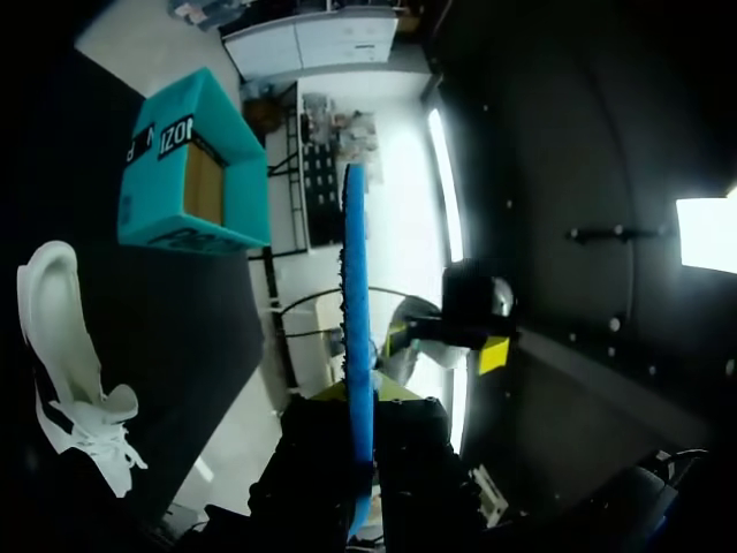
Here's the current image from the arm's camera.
Depth-wise, of the spot at x=563, y=255 and the spot at x=507, y=165, the nearer is the spot at x=563, y=255.
The distance between the camera and the teal shoebox @ x=190, y=161 comes out to 41 centimetres.
The estimated distance from the insole @ x=355, y=324 to the spot at x=563, y=255 is 274 centimetres.
The insole @ x=355, y=324 lies at roughly 6 centimetres from the camera.
From the spot at x=215, y=114 to the teal shoebox @ x=190, y=161 it is 14 centimetres.
Of the two, the spot at x=365, y=144 and the spot at x=215, y=114, the one nearest the camera is the spot at x=215, y=114.
The estimated depth of the spot at x=395, y=142 from the camera is 297 centimetres.
Measured from the camera, the spot at x=460, y=242 is 272 centimetres away.
